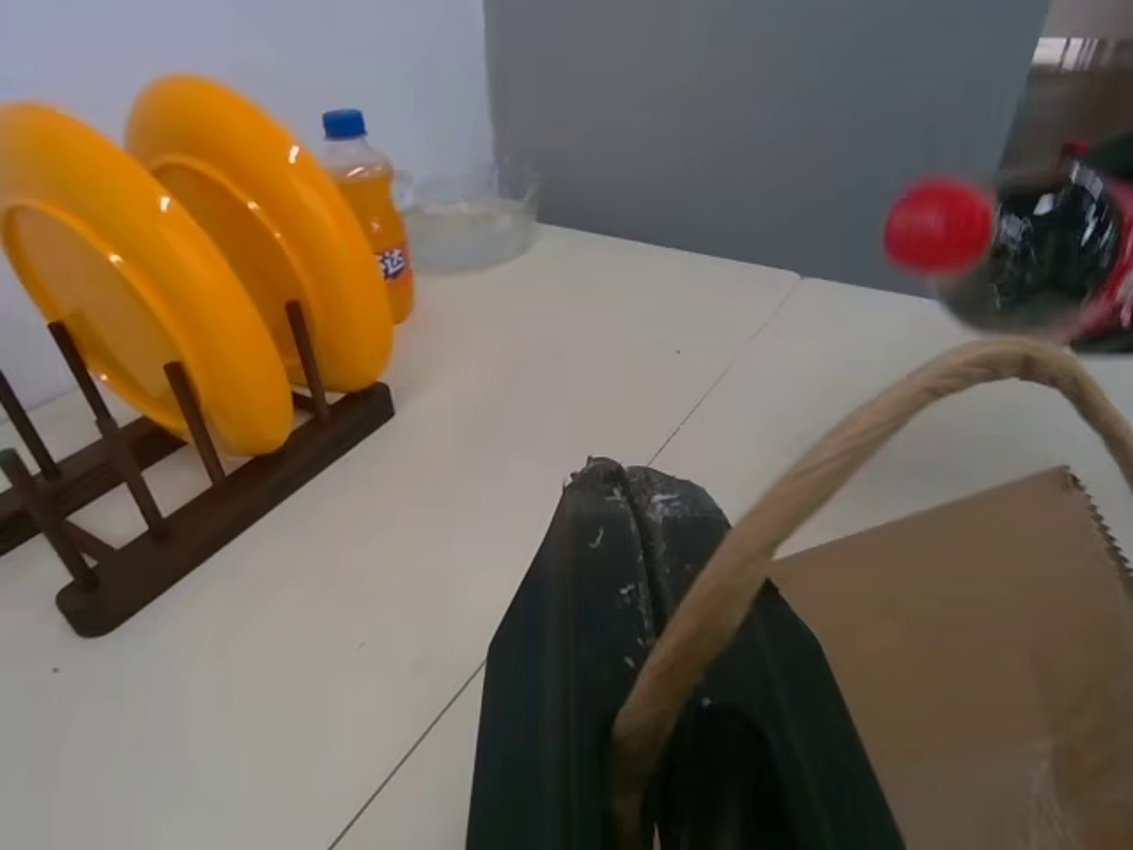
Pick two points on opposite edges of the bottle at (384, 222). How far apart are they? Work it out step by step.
Actual size ≈ 14.9 cm
Endpoints: (333, 111), (414, 288)
Size in the image = √((414 - 333)² + (288 - 111)²) = 195 px
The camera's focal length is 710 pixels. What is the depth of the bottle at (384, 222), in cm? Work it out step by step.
Distance = focal length · actual size / size in the image = 710 · 14.9 / 195 = 54.3 cm
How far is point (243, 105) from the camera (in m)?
0.336
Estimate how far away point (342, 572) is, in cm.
35.8
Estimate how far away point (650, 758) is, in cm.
5.6
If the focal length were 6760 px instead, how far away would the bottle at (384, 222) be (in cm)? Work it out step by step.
Distance = focal length · actual size / size in the image = 6760 · 14.9 / 195 = 516.5 cm
